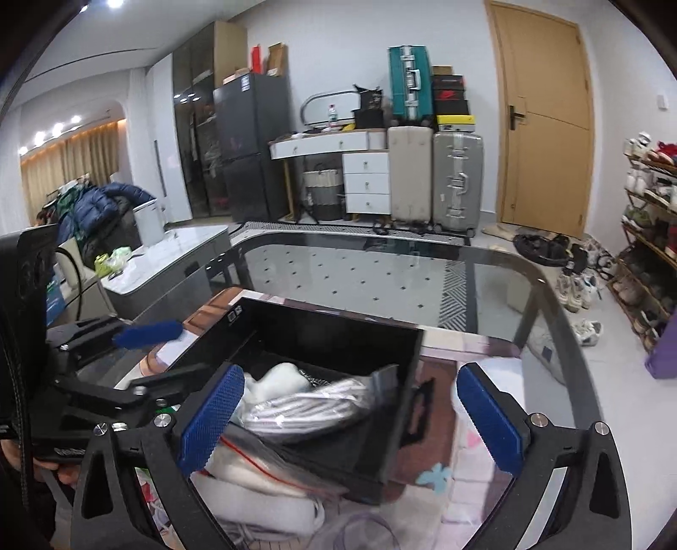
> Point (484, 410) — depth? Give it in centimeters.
Approx. 7.8 centimeters.
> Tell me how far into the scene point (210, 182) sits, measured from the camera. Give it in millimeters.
Approx. 2535 millimeters.
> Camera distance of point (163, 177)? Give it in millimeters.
Approx. 2642 millimeters.
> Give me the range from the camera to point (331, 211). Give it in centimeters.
Approx. 230.4 centimeters.
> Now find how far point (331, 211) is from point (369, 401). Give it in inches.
Approx. 90.1 inches.
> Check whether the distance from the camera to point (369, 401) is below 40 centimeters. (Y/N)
Y.
